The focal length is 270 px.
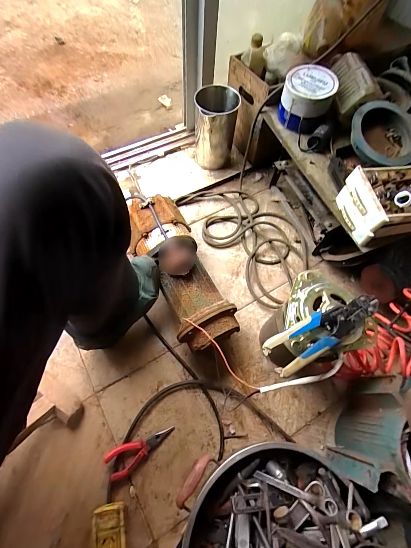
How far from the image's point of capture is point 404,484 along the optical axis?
16.99 inches

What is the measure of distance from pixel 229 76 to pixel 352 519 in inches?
41.45

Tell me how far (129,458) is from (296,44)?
45.09 inches

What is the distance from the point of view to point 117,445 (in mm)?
589

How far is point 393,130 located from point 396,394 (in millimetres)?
556

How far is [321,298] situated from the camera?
0.478m

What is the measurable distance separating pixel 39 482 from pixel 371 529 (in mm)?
615

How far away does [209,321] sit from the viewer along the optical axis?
22.11 inches

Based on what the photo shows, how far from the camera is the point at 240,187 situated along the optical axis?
0.889 metres

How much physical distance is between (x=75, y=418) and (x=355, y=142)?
86.7 cm

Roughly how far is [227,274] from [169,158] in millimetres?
477

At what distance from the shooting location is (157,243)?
643mm

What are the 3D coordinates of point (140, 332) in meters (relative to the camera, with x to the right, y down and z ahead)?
(-0.167, 0.148, 0.692)

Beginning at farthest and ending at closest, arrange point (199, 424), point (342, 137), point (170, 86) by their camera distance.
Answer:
point (170, 86) → point (342, 137) → point (199, 424)

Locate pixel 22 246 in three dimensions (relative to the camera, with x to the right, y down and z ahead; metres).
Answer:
(-0.212, -0.032, 0.311)

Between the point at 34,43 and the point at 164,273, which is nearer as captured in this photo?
the point at 164,273

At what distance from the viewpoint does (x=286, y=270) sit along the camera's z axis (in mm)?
792

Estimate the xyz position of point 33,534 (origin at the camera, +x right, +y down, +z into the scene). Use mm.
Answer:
(-330, 500, 523)

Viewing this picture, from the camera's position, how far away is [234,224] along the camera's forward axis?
2.750ft

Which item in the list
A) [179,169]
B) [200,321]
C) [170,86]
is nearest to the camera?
[200,321]

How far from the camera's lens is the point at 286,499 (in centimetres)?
47.1

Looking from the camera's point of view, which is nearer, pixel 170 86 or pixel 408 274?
pixel 408 274

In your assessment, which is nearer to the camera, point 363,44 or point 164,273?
point 164,273
